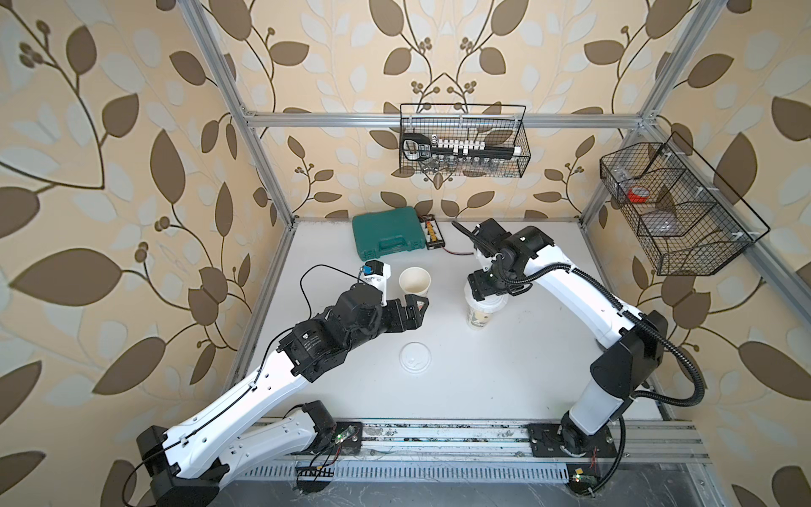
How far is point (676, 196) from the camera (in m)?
0.789
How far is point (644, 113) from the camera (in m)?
0.914
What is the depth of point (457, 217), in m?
1.270
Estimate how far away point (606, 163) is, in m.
0.875
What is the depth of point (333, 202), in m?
1.219
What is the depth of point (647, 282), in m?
0.948
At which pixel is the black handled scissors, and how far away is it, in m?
(417, 146), 0.852 m
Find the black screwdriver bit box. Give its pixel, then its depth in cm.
(429, 219), 122.5 cm
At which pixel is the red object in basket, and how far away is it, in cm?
(632, 196), 82.8 cm
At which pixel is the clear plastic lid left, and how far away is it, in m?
(415, 357), 0.877 m
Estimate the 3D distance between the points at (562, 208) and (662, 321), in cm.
84.2
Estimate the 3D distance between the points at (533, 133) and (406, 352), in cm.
77.8
